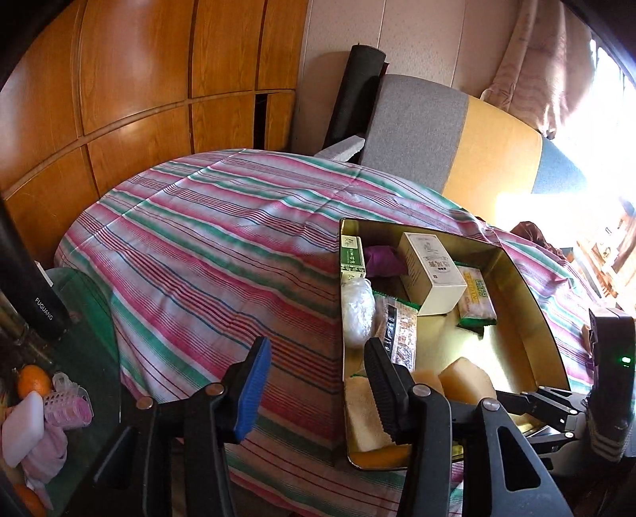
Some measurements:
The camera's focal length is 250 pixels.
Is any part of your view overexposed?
Yes, the window area at the upper right is very bright and washed out.
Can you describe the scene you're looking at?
I see a surface covered by a colourful striped cloth, with a gold-coloured tray holding small boxes, packets and other items. Black gripper parts reach in from the bottom, and a dark green container with assorted items sits at the left. Behind are curved wooden panels, a grey and yellow chair back, and a bright curtained window.
Please report the distance between the lens and the surface at (426, 268). Give it in cm. A rough figure will do. Digits only.
25
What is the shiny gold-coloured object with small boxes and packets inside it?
It is a tray with raised sides.
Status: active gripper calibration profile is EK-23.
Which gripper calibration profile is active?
The active gripper calibration profile is EK-23.
Farther one, the striped cloth at (198, 238) or the surface at (321, 324)?
striped cloth at (198, 238)
How far does the surface at (234, 228) lie from the point of view of this shot in cm? A rough figure will do. Digits only.
35
